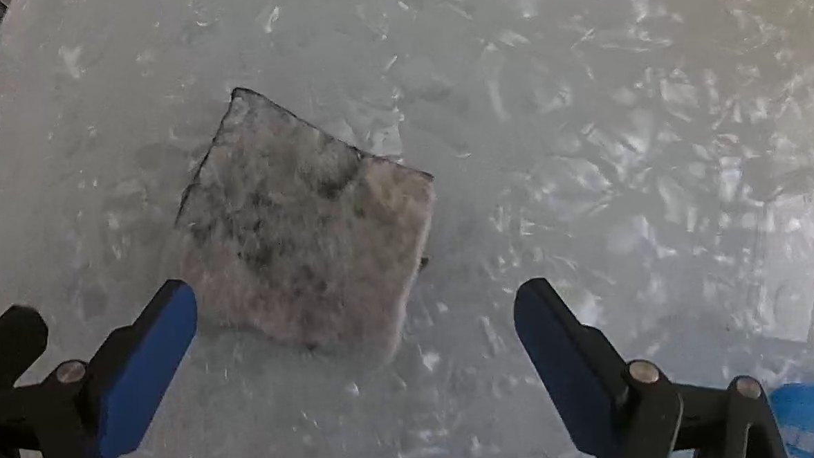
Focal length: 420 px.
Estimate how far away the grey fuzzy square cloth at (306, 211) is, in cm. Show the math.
Physical span ≈ 7.7 cm
Edges: (271, 336), (329, 135)
Span in the image = √((329 − 271)² + (336 − 135)²) = 209 px
Depth = focal length × physical span / span in the image = 420 × 7.7 / 209 = 15.5 cm
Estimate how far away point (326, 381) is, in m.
0.138
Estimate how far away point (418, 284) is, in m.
0.142
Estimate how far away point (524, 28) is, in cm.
15.8
